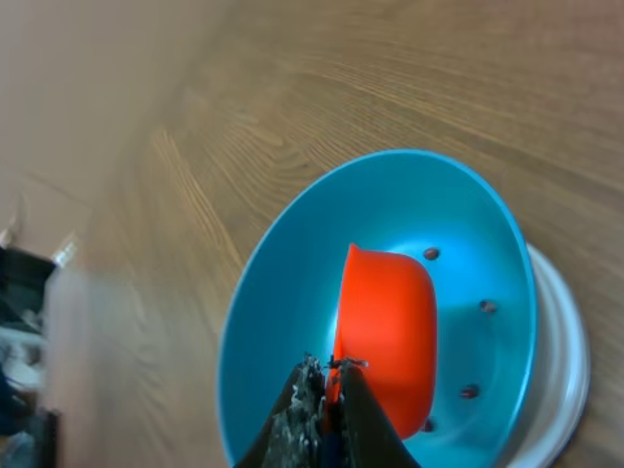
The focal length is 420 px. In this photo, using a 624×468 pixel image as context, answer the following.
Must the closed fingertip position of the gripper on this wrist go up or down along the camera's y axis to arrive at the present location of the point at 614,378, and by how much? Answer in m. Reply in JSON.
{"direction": "down", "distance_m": 0.033}

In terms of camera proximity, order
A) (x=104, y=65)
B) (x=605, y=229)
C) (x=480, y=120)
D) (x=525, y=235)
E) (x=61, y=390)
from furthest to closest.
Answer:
(x=104, y=65), (x=61, y=390), (x=480, y=120), (x=525, y=235), (x=605, y=229)

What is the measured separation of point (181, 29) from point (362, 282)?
0.832 m

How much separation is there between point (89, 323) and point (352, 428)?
27.71 inches

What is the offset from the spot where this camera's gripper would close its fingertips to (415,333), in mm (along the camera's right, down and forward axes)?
(24, -6, 25)

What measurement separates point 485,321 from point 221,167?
45.2cm

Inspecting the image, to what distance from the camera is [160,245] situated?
0.605 m

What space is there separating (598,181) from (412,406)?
192 mm

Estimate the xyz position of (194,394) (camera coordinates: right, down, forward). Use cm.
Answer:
(-11.0, 15.1, 40.5)

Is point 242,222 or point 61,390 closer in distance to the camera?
point 242,222

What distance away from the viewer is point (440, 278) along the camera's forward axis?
0.738 ft

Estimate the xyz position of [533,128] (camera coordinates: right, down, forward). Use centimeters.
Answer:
(14.9, -7.1, 27.3)

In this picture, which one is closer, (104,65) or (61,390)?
(61,390)

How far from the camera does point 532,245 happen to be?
241 millimetres

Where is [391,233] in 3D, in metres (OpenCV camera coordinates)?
(0.047, 0.000, 0.245)

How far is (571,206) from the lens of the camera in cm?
23.5

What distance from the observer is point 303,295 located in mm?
262

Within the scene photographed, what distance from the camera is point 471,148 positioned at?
11.89 inches

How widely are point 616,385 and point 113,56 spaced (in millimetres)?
873

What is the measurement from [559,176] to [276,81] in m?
0.424

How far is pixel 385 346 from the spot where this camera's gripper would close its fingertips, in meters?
0.026

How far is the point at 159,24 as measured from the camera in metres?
0.786

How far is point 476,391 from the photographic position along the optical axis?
0.186m

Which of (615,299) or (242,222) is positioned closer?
(615,299)

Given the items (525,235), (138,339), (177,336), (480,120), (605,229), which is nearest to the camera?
(605,229)

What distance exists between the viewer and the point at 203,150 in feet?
2.133

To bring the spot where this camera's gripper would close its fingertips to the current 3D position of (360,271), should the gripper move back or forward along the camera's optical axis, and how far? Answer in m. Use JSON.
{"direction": "forward", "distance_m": 0.035}
